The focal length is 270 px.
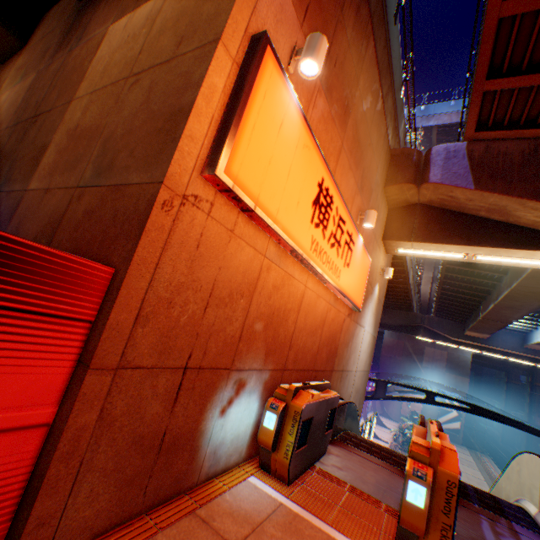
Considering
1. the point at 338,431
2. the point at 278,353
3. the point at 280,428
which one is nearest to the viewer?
the point at 280,428

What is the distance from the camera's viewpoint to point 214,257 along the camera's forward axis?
111 inches

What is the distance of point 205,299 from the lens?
109 inches

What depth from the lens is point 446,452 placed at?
302cm

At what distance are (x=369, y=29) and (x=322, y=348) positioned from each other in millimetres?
7122

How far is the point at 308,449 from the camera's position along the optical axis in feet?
13.5

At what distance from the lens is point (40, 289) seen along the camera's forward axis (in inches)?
68.7

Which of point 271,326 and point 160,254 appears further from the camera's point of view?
point 271,326

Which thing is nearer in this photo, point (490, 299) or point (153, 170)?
point (153, 170)

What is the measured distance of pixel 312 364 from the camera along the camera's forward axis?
18.8 ft

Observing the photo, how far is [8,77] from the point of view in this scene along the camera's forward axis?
7.71 meters

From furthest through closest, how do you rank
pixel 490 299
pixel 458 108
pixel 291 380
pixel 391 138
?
pixel 458 108 > pixel 490 299 > pixel 391 138 > pixel 291 380

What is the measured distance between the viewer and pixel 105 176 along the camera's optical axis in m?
2.74

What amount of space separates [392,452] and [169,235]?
6870mm

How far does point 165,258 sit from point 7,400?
4.38 feet

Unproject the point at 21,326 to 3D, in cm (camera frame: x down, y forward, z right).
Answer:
(36, 169, -156)

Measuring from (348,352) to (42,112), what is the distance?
29.6ft

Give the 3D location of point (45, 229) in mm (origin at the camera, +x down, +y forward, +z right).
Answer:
(-451, 3041, -2523)

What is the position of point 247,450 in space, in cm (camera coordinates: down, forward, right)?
(262, 392, -32)

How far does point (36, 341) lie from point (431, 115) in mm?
33725

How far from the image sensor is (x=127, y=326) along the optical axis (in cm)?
211

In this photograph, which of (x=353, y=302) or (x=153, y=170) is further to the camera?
(x=353, y=302)

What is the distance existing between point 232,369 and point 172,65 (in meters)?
3.46
